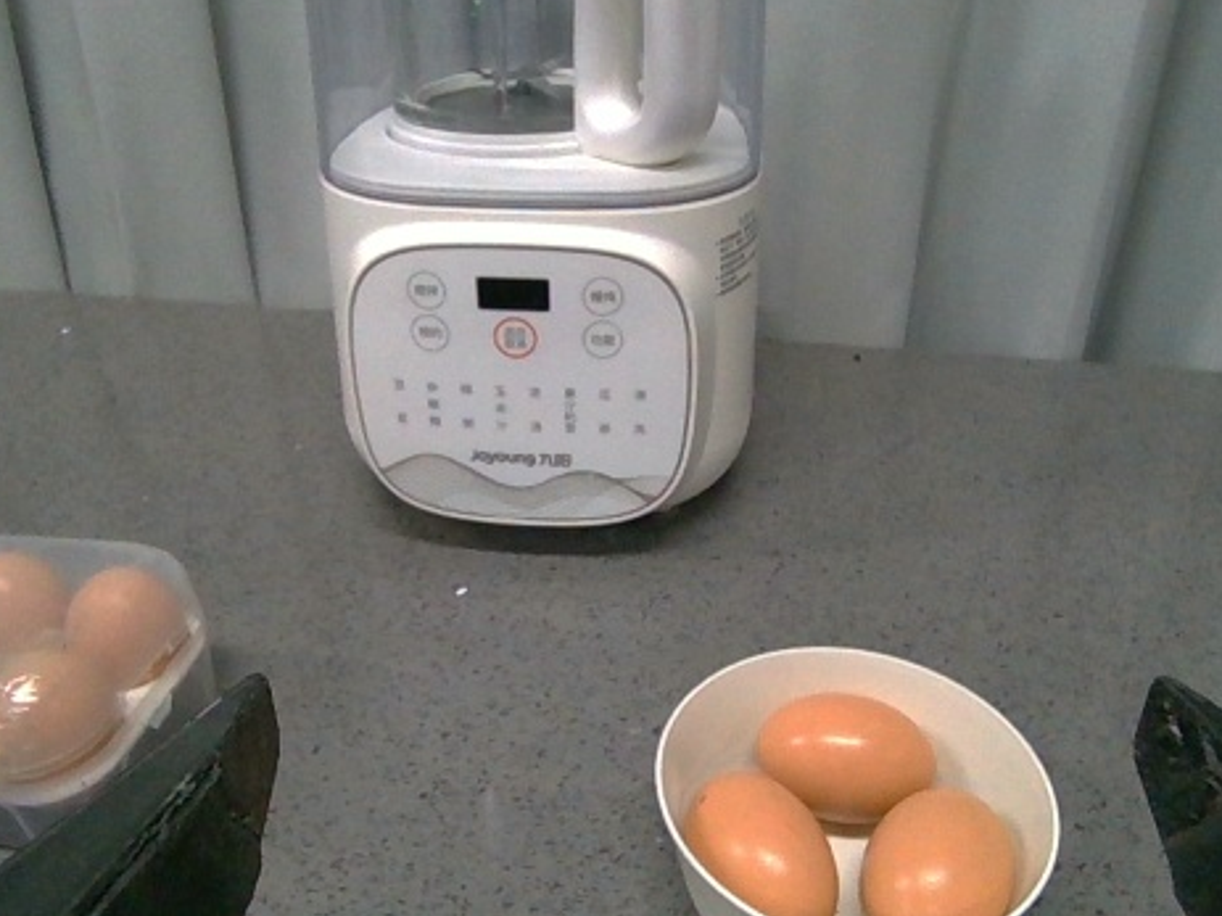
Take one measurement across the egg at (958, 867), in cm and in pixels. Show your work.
Real size ~ 4.5 cm
Edge pixels: (861, 867), (1017, 867)
Apparent size = 1017 - 861 = 156 px
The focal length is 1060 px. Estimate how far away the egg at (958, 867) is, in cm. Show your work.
Depth = focal length * real size / apparent size = 1060 * 4.5 / 156 = 30.6 cm
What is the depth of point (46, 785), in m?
0.346
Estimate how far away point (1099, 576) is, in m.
0.494
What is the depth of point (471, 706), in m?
0.419
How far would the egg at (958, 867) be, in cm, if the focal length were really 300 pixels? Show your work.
Depth = focal length * real size / apparent size = 300 * 4.5 / 156 = 8.7 cm
